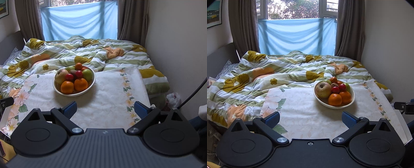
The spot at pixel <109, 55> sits 0.91 m from the camera.
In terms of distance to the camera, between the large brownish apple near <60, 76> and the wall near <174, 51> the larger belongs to the wall.
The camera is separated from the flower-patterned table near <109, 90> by 0.40 m.
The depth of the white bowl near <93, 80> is 0.39 m.
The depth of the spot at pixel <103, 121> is 0.30 m.
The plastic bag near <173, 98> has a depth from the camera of 0.65 m.
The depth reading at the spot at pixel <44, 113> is 0.08 m.
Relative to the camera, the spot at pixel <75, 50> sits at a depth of 1.05 m.
